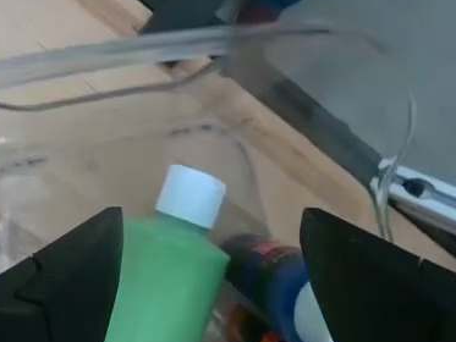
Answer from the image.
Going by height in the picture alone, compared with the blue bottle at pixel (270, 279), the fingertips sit higher.
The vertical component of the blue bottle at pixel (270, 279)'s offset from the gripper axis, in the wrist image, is 44 mm down.
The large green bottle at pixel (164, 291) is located 60 mm from the end effector's fingertips.
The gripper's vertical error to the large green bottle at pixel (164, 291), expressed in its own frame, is 48 mm down.
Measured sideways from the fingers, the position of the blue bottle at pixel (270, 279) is 24 mm right.
